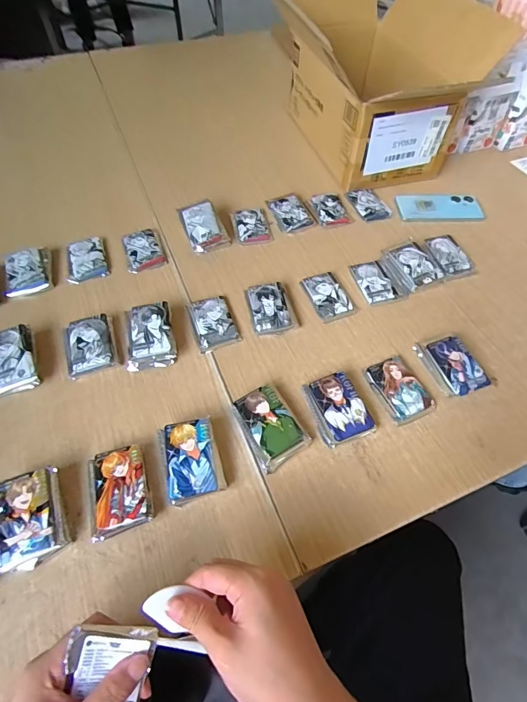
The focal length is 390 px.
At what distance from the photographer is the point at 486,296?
0.62 metres

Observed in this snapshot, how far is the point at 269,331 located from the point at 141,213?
0.35 meters

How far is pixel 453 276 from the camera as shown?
64.3 centimetres

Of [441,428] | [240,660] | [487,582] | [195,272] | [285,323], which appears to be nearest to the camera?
[240,660]

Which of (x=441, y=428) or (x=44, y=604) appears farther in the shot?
(x=441, y=428)

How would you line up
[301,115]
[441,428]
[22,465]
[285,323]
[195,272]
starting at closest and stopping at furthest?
[22,465], [441,428], [285,323], [195,272], [301,115]

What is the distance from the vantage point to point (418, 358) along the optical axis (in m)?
0.55

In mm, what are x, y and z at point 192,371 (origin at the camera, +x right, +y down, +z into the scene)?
(-98, 28, 537)

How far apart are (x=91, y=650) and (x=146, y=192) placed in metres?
0.71

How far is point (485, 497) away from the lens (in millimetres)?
1086

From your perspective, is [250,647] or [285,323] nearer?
[250,647]

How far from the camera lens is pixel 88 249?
25.10 inches

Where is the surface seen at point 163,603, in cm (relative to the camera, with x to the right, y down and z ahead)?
(-7.9, 20.1, 30.5)

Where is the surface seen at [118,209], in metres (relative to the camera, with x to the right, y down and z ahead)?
(-0.264, -0.258, 0.716)

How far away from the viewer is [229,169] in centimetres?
83.6

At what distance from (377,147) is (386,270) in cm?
25.1

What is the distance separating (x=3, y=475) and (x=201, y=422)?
22.6 cm

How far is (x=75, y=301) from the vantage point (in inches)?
22.98

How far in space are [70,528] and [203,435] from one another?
0.547ft

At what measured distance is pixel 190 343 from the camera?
1.820 feet

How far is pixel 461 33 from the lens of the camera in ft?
2.38

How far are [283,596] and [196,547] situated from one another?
0.14 meters

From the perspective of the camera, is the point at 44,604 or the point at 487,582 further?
the point at 487,582
